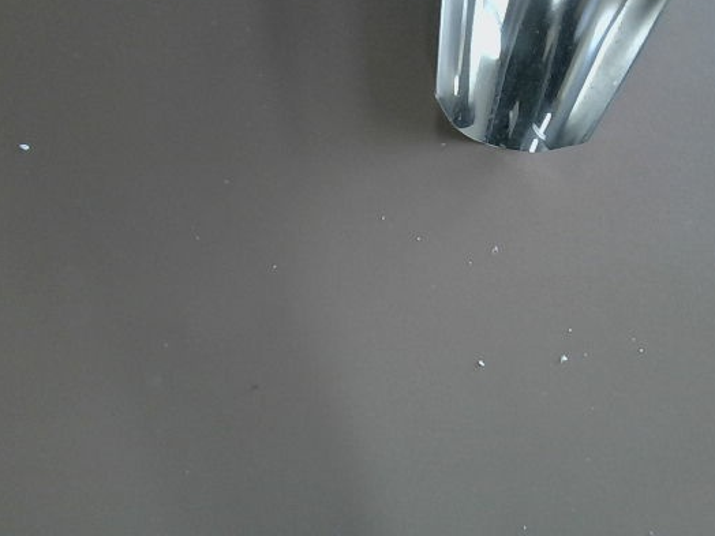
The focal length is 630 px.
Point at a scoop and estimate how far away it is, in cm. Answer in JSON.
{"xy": [566, 4], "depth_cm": 26.1}
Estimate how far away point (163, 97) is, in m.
0.28
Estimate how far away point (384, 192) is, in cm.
28.8
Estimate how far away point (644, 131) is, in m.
0.29
